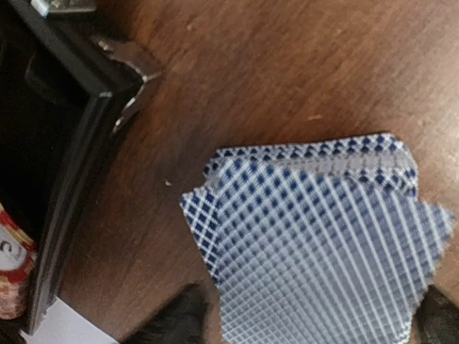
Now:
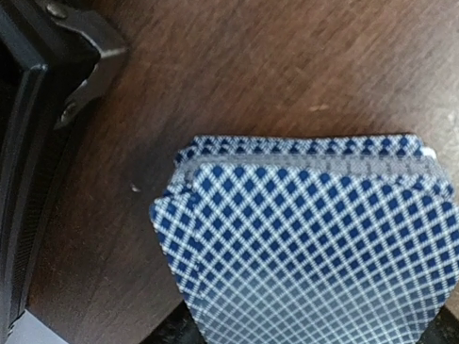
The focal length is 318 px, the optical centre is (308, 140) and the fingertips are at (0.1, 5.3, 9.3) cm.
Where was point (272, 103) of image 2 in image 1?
[279, 114]
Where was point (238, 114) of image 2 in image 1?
[252, 123]
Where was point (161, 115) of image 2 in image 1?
[191, 124]
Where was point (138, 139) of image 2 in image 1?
[171, 143]
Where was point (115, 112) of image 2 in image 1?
[152, 122]
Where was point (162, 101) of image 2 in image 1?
[191, 113]
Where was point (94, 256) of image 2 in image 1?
[128, 242]
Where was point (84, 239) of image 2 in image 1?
[120, 227]
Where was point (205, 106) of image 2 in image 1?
[226, 116]
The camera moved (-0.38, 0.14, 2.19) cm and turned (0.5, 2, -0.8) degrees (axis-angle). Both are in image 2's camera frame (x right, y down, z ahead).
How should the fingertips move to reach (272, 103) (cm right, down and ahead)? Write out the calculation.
Match in image 1: (279, 114)
Lens distortion: small
With the camera's turn undone = (279, 114) rotated by (-0.5, -2, 0.8) degrees = (268, 116)
Shift in y = 116 - 103 = 13 px
Pixels from centre = 116 - 140 = -24 px
Depth = (focal length × move down - pixels from centre × move ahead) / shift = (318 × 0.14 - (-24) × 2.19) / 13 = (44.52 - (-52.56)) / 13 = 97.08 / 13 = 7.5 cm
Right of the camera = (x - centre x) × depth / focal length = (272 - 308) × 7.5 / 318 = -0.8 cm
Down from the camera = (y - centre y) × depth / focal length = (103 - 140) × 7.5 / 318 = -0.9 cm
Offset = (right, down, depth) - fingertips = (-0.8, -0.9, 7.5) - (0.1, 5.3, 9.3) = (-0.9, -6.2, -1.8) cm
Between the fingers? no
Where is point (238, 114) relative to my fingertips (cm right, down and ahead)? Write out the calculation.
Match in image 1: (252, 123)
Lens distortion: small
With the camera's turn undone = (252, 123) rotated by (-0.5, -2, 0.8) degrees = (241, 125)
Shift in y = 125 - 114 = 11 px
Pixels from centre = 125 - 140 = -15 px
Depth = (focal length × move down - pixels from centre × move ahead) / shift = (318 × 0.14 - (-15) × 2.19) / 11 = (44.52 - (-32.85)) / 11 = 77.37 / 11 = 7.0 cm
Right of the camera = (x - centre x) × depth / focal length = (238 - 308) × 7.0 / 318 = -1.5 cm
Down from the camera = (y - centre y) × depth / focal length = (114 - 140) × 7.0 / 318 = -0.6 cm
Offset = (right, down, depth) - fingertips = (-1.5, -0.6, 7.0) - (0.1, 5.3, 9.3) = (-1.6, -5.9, -2.3) cm
Between the fingers? no
